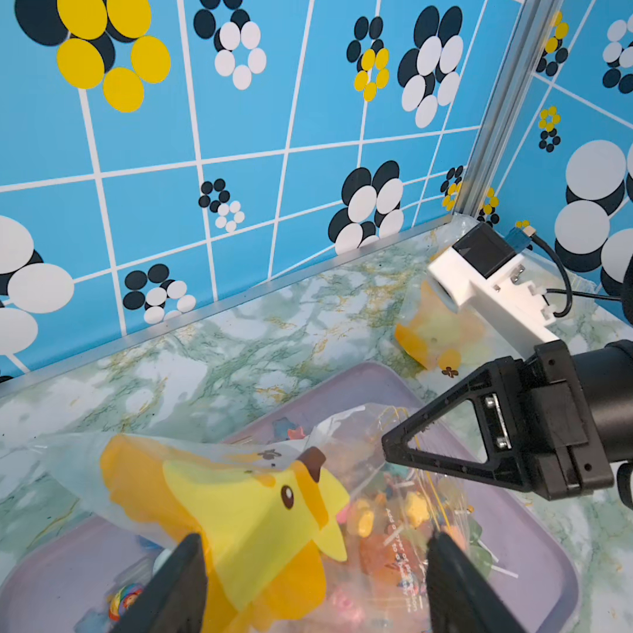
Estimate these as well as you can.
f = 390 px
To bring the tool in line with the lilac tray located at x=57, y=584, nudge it left.
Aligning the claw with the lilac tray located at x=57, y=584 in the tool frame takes 0.19 meters to the left and 0.20 meters down.
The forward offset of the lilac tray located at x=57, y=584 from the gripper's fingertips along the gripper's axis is 0.12 meters.
